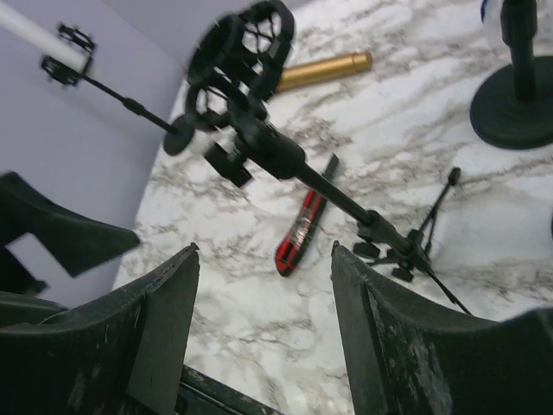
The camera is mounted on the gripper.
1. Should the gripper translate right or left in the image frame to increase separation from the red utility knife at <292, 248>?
left
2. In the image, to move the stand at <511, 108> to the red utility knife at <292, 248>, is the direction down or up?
down
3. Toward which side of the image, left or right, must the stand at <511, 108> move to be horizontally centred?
left
